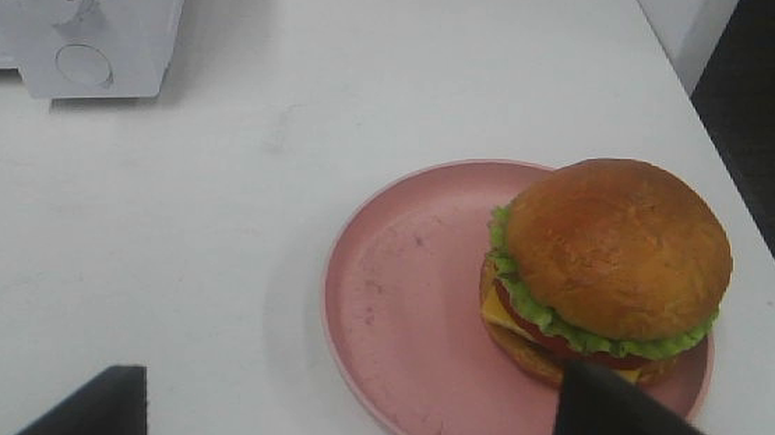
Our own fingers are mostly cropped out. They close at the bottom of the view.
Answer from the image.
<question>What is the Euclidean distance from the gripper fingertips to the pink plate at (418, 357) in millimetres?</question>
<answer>~265 millimetres</answer>
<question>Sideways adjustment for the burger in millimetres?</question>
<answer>117 millimetres to the right</answer>
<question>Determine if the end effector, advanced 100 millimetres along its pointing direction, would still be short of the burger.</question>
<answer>yes</answer>
